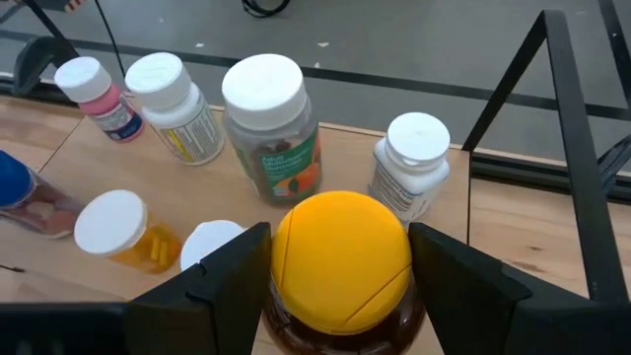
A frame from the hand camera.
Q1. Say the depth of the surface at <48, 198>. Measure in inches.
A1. 9.7 inches

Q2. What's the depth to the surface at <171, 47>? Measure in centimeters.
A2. 188.4 centimeters

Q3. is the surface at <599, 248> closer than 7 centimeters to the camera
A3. no

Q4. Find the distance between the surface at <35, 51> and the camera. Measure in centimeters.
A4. 44.2 centimeters

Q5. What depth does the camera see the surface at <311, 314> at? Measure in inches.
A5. 3.5 inches

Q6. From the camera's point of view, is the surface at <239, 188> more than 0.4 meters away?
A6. no

